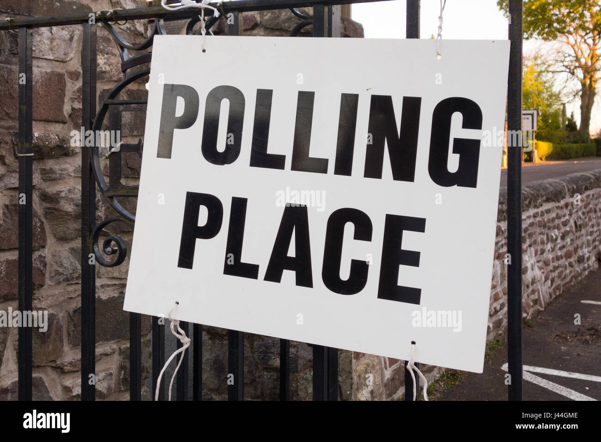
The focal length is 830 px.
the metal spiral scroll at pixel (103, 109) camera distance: 5.0 ft
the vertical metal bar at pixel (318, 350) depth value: 4.6 ft
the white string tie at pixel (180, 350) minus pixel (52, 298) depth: -2.0 ft
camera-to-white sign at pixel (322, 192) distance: 4.4 ft
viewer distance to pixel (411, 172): 4.3 ft
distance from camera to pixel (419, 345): 4.2 ft
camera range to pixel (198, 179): 4.6 ft
